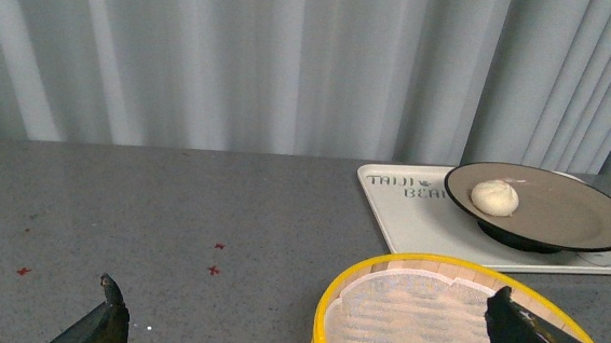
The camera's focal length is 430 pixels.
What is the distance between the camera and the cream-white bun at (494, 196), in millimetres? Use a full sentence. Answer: The distance between the lens and the cream-white bun at (494, 196) is 576 millimetres.
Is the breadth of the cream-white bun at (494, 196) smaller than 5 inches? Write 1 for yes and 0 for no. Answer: 1
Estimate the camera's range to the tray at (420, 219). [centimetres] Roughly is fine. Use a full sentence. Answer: Measured from the camera, the tray at (420, 219) is 61 centimetres away.
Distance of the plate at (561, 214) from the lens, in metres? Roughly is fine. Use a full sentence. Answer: Along the camera's viewing axis, the plate at (561, 214) is 0.59 metres out.
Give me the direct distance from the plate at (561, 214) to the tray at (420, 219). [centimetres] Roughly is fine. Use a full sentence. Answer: The estimated distance from the tray at (420, 219) to the plate at (561, 214) is 19 centimetres.
